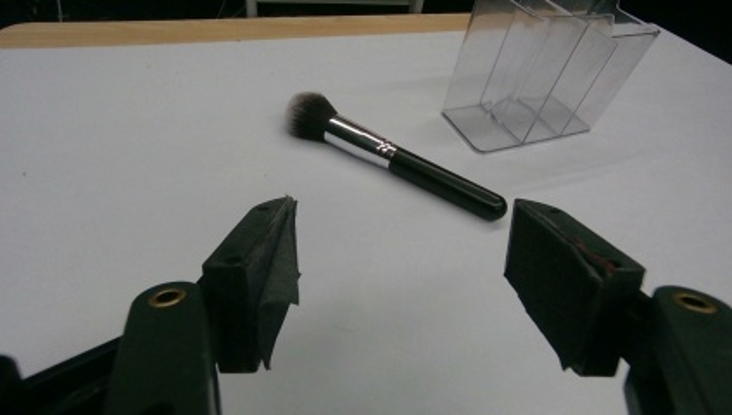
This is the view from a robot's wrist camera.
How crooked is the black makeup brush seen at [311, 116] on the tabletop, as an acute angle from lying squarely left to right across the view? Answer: 26°
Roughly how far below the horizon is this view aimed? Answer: 47°
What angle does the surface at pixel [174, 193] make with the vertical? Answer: 90°
